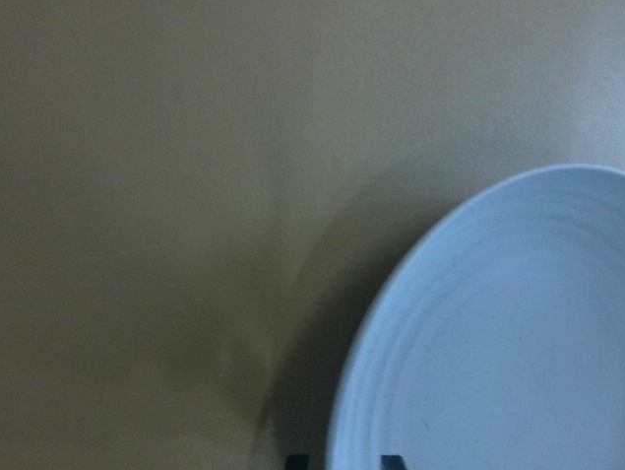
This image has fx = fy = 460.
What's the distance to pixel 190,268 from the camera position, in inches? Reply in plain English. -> In camera coordinates, pixel 190,268 has a depth of 6.3 in.
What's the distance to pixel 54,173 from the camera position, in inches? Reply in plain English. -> In camera coordinates, pixel 54,173 has a depth of 5.8 in.
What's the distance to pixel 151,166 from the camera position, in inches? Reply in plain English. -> In camera coordinates, pixel 151,166 has a depth of 6.2 in.
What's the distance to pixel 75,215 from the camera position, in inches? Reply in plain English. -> In camera coordinates, pixel 75,215 has a depth of 5.9 in.
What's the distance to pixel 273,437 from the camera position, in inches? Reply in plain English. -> In camera coordinates, pixel 273,437 has a depth of 6.7 in.
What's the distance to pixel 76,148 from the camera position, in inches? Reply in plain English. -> In camera coordinates, pixel 76,148 has a depth of 5.9 in.
